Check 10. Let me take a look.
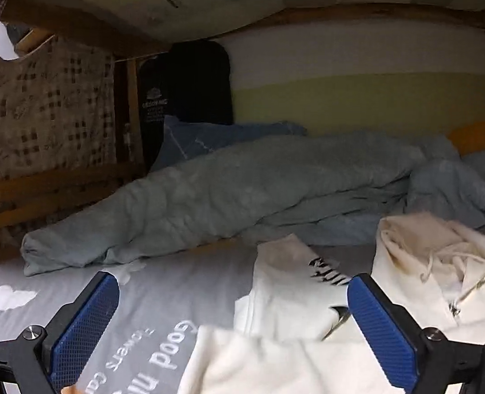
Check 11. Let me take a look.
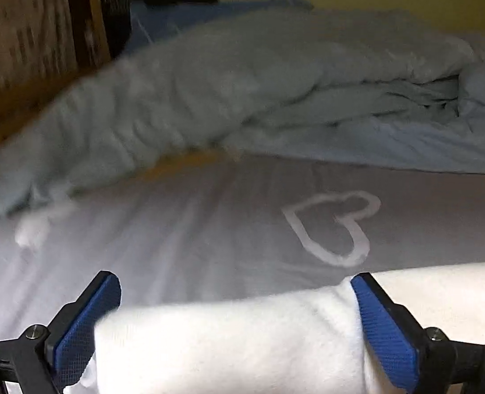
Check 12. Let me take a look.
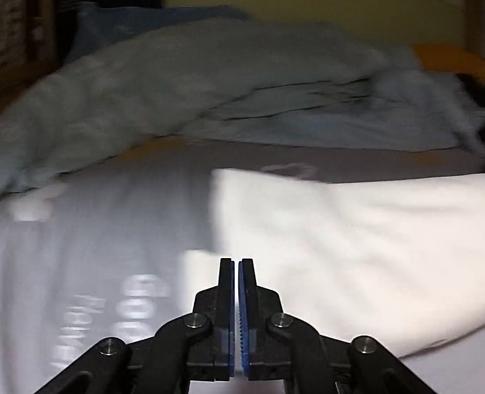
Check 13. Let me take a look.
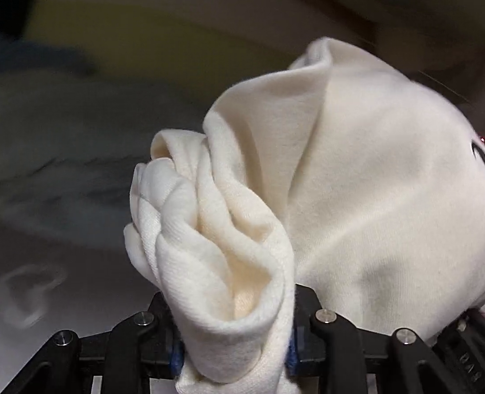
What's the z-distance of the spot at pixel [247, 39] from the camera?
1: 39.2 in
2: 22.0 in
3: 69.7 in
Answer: 1
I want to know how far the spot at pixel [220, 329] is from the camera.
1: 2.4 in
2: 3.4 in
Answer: 1
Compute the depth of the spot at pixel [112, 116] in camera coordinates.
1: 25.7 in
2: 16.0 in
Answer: 1
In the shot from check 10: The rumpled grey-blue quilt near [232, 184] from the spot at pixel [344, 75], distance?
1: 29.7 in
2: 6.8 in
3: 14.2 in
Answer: 1
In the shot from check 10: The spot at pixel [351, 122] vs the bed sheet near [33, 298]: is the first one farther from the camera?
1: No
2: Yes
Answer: 2
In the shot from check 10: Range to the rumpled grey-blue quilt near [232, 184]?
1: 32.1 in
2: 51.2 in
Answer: 1
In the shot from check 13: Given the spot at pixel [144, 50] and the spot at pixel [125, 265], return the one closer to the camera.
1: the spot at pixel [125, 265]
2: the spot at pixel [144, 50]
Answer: 1
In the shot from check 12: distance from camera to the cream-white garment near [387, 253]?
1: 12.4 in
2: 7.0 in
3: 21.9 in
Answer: 2
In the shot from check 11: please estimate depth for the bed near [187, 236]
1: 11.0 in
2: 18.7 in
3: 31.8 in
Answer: 1
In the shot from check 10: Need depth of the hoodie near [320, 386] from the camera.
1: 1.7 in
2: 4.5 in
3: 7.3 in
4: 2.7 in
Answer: 3
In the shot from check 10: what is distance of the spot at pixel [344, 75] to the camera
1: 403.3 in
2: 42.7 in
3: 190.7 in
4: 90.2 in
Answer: 2
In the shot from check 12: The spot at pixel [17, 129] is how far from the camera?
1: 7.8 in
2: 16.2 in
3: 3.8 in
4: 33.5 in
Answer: 2
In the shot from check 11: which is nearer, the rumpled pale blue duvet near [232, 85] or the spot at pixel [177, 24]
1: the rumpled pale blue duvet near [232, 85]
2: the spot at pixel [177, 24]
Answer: 1
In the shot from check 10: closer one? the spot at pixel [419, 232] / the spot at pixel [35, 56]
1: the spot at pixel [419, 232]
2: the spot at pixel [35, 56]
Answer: 1
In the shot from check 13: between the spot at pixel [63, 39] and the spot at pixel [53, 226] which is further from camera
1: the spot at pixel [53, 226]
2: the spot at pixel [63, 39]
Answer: 2
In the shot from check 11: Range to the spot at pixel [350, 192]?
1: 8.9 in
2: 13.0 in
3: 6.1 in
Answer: 2
